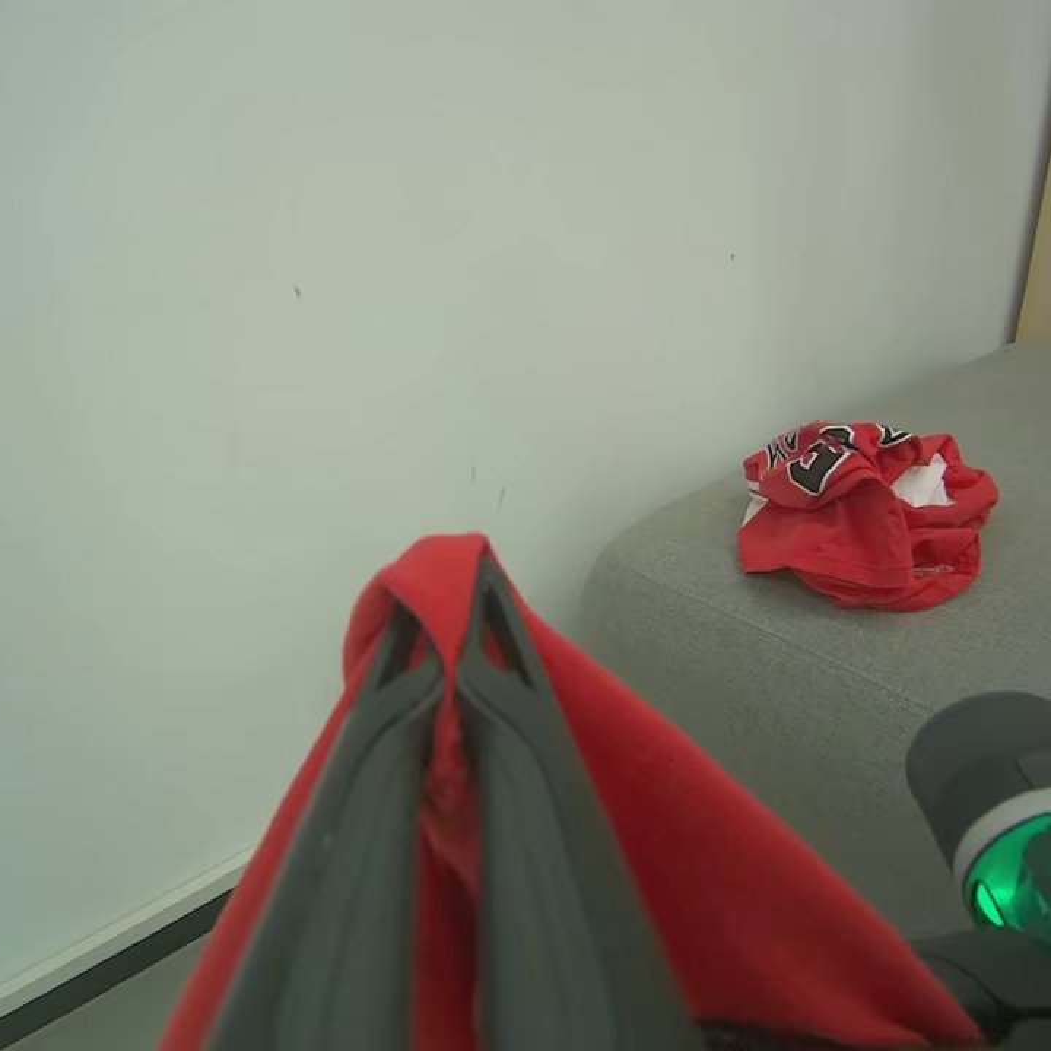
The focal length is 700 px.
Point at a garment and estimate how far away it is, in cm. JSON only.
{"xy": [869, 498], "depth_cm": 50.8}
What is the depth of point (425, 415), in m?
0.676
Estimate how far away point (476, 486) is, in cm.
73.8
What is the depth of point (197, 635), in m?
0.611
